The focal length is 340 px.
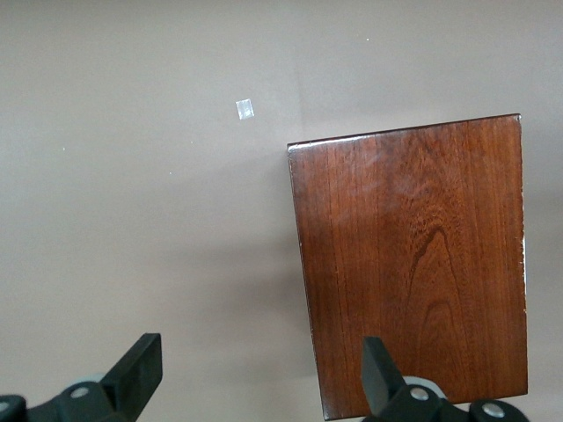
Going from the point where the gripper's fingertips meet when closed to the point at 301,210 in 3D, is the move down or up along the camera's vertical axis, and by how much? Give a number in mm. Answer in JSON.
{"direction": "up", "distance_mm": 67}

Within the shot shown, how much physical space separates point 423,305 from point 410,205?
0.121 meters

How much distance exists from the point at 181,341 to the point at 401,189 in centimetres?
48.1

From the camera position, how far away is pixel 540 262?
611 mm

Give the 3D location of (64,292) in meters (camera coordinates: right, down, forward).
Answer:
(-0.395, 0.140, 0.609)

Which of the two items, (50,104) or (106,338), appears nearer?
(50,104)

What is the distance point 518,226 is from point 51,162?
2.284 ft

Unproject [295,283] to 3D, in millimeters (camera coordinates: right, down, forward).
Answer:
(19, 123, 610)

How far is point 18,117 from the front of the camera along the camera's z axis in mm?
562

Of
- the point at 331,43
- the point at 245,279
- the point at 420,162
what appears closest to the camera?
the point at 420,162

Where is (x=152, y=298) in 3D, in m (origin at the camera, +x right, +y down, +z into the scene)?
(-0.237, 0.151, 0.612)

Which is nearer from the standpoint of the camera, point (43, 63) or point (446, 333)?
point (446, 333)

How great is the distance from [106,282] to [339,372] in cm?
43.9

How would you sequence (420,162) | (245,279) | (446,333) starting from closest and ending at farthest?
(420,162)
(446,333)
(245,279)

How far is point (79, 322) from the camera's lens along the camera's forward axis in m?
0.618

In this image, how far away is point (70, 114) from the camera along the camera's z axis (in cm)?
56.2

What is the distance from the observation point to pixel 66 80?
55.4cm

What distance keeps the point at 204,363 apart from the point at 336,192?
0.445 m

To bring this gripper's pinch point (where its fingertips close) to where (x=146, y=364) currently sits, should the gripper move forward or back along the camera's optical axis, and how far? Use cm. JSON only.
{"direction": "back", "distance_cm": 2.8}

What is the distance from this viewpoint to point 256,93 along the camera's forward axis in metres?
0.560

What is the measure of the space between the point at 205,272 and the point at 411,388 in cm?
53.3

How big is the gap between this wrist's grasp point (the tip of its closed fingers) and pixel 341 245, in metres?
0.236

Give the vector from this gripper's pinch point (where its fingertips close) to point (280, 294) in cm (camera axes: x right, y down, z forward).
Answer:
(0.3, 8.2, 44.9)

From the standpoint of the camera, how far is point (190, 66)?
552mm

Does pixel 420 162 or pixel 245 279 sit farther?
pixel 245 279

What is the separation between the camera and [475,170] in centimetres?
37.3

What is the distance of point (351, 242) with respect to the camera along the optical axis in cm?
38.5
